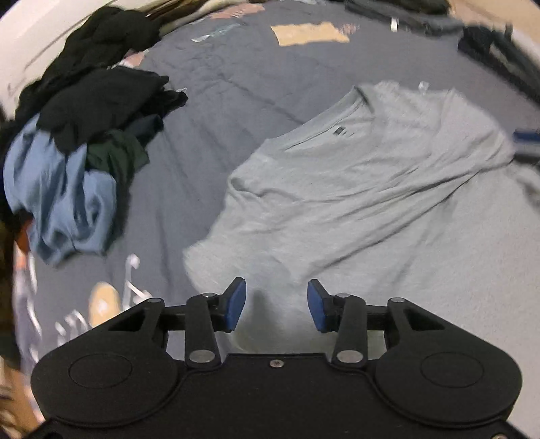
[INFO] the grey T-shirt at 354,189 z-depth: 10.0 inches
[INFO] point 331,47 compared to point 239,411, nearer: Point 239,411
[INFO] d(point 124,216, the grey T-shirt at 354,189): 11.3 inches
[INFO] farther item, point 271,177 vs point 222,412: Point 271,177
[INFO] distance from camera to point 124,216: 11.6 inches
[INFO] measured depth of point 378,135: 11.6 inches
